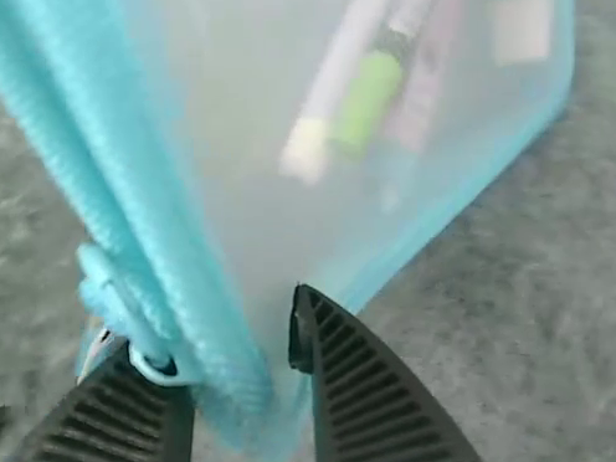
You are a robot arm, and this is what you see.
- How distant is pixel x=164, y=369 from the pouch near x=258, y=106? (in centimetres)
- The distance is about 9.1 cm.
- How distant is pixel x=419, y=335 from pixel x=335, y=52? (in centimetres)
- The distance is about 11.3 cm.
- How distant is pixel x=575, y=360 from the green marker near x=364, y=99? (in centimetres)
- The distance is about 13.9 cm.
